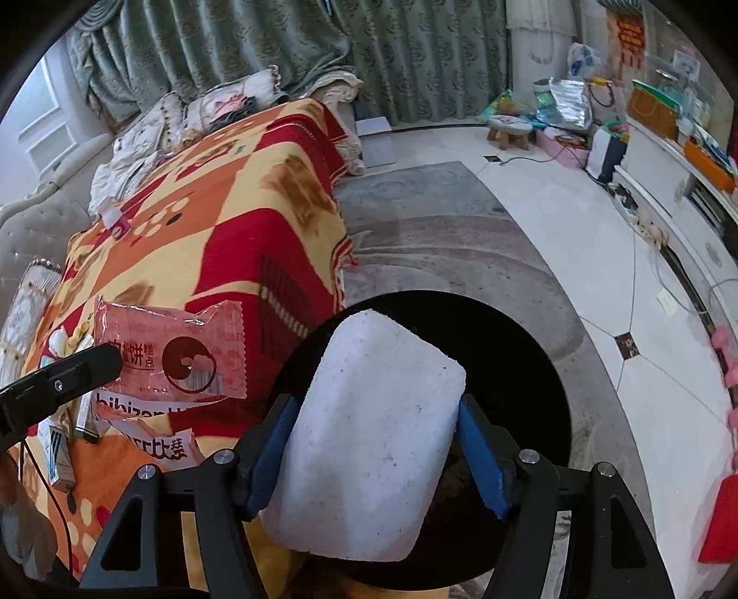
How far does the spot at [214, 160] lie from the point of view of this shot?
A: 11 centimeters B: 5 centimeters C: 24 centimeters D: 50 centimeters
D
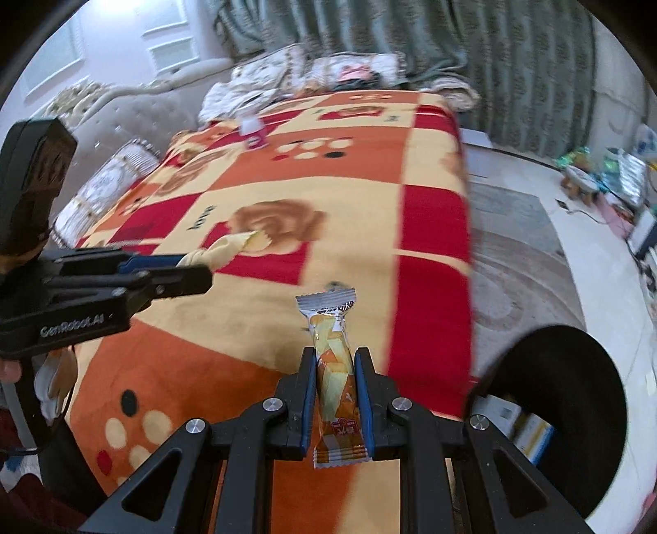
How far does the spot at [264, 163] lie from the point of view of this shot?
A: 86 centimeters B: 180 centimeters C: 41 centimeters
C
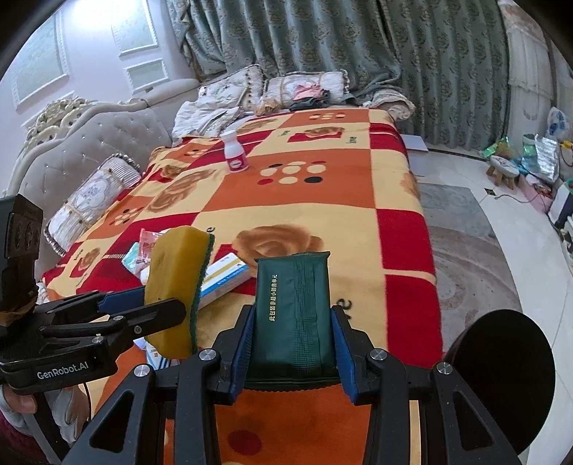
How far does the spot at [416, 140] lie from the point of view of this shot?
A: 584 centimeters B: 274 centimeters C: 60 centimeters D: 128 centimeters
D
